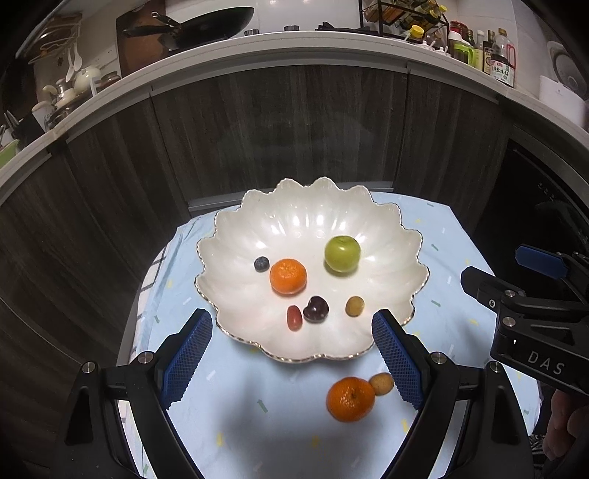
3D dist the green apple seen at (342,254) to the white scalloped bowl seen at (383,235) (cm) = 8.2
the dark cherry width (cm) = 2.7
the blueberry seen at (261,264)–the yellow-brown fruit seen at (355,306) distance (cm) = 13.7
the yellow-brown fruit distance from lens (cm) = 24.9
